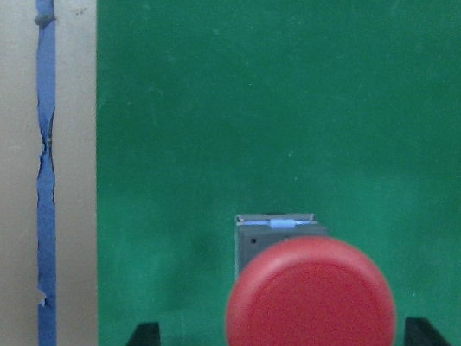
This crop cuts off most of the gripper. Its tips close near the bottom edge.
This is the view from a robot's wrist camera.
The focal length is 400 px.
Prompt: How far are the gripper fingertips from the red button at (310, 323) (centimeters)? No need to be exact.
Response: 5cm, roughly.

